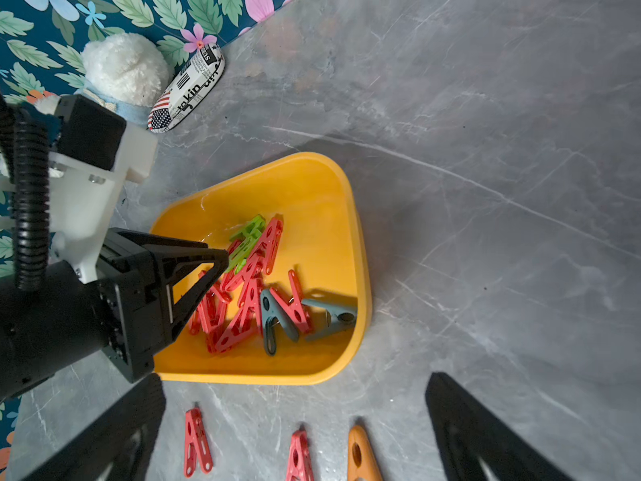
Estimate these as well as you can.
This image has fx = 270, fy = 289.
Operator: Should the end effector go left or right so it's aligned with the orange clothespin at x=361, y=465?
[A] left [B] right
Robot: B
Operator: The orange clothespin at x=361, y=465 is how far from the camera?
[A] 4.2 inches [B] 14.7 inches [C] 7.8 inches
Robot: C
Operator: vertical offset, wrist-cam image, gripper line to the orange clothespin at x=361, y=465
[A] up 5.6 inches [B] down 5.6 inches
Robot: B
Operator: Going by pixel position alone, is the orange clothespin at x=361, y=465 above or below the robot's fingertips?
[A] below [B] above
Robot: A
